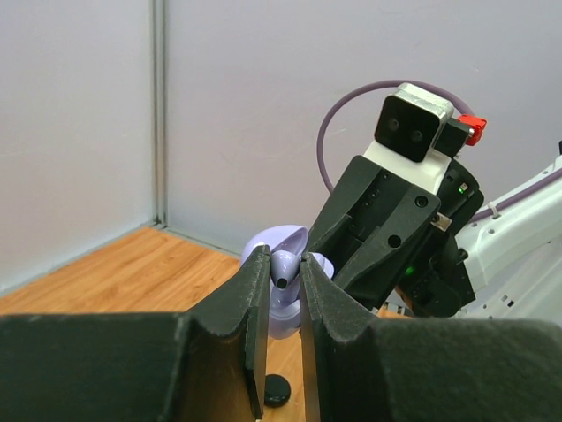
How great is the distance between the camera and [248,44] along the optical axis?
74.5 cm

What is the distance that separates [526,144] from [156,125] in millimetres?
812

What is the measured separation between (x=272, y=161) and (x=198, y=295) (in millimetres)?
344

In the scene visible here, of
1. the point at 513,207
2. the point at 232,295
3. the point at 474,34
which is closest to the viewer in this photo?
the point at 232,295

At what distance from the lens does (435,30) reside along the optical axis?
0.603 meters

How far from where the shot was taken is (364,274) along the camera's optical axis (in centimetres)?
19.3

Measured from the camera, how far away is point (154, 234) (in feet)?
2.880

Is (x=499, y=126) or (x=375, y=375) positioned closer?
(x=375, y=375)

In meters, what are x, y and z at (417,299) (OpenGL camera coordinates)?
(0.130, -0.084, -0.325)

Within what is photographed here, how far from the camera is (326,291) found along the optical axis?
96mm

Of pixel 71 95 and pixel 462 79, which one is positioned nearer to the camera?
pixel 462 79

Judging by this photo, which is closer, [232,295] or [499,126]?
[232,295]

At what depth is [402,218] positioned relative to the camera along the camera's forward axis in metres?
0.213

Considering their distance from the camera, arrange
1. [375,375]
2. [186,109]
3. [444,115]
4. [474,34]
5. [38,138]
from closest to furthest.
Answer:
[375,375] < [444,115] < [474,34] < [38,138] < [186,109]

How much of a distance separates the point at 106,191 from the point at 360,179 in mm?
738

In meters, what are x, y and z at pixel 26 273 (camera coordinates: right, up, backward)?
(-0.492, -0.122, -0.667)

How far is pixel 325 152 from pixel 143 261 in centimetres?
46.6

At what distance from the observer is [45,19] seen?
59.0cm

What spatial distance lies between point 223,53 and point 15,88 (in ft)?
1.308

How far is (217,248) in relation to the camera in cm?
92.3

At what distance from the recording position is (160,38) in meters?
0.811

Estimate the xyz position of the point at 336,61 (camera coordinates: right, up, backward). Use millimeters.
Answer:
(110, 297, -685)

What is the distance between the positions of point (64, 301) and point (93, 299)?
0.047m
